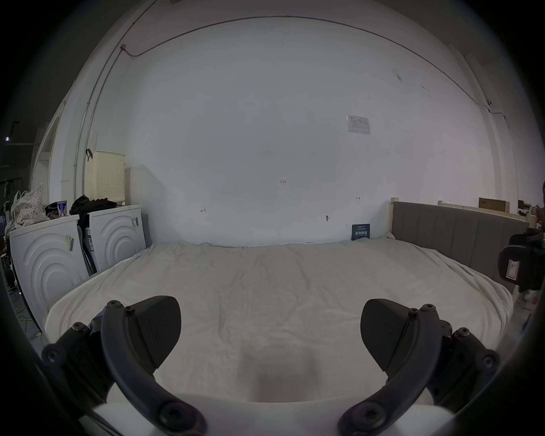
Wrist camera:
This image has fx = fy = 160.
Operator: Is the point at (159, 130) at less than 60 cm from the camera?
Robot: no
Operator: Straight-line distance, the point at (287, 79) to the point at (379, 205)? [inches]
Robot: ~53.3 in
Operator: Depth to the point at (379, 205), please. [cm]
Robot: ~119.0 cm
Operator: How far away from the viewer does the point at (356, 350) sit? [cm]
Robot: ~26.7 cm
